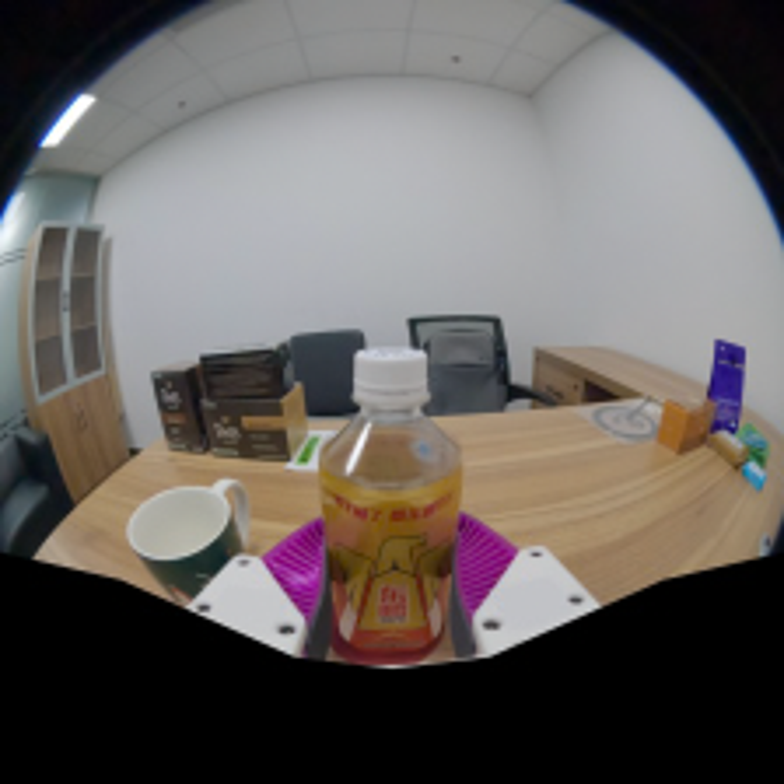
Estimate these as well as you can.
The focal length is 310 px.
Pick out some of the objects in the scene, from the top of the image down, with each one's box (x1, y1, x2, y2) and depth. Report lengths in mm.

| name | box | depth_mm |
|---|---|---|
| black mesh office chair | [406, 315, 556, 413] | 1107 |
| dark gray chair | [287, 329, 368, 416] | 1332 |
| black and brown box | [150, 360, 210, 452] | 399 |
| black and brown box | [200, 385, 308, 462] | 414 |
| green and white mug | [126, 480, 248, 606] | 183 |

